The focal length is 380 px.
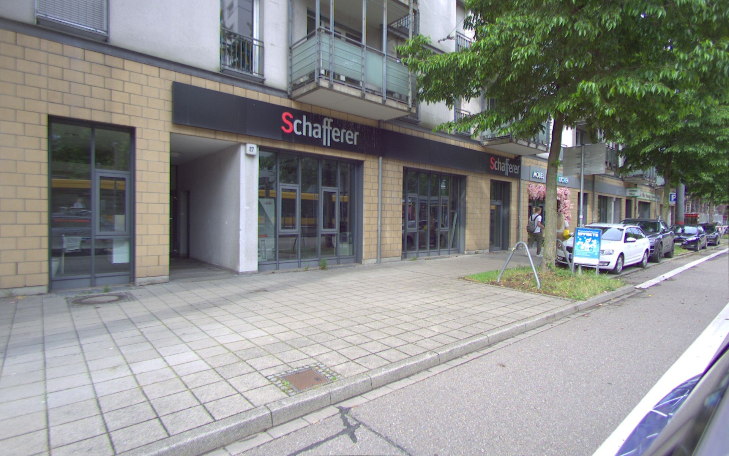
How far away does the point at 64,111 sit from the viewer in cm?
654

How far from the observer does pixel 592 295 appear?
7318 millimetres

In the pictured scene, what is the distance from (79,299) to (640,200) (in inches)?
1405

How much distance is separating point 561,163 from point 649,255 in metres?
7.11

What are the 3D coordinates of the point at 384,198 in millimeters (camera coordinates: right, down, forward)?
(779, -748, 11622)

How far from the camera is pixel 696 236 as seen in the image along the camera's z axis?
20846mm

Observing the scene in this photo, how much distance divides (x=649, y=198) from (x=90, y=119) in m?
38.1

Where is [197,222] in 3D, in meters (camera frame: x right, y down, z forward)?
(-4.75, -0.05, 11.07)

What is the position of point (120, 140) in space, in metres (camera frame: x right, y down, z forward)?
(-5.54, -1.85, 8.74)

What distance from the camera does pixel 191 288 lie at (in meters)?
7.19

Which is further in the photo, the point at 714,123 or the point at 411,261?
the point at 714,123

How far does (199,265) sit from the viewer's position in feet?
33.7

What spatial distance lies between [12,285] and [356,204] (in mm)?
7759

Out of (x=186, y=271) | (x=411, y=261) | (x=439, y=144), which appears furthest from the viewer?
(x=439, y=144)

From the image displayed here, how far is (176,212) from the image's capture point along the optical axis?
12726 mm

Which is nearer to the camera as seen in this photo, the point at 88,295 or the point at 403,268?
the point at 88,295

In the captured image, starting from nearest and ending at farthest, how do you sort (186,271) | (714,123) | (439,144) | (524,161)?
(186,271), (439,144), (524,161), (714,123)

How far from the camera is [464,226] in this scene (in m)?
14.8

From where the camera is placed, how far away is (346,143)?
34.1ft

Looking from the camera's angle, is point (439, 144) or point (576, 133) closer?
point (439, 144)

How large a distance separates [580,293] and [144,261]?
862 cm

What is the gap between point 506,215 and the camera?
17.0 meters

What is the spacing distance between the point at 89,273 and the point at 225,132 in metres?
3.79
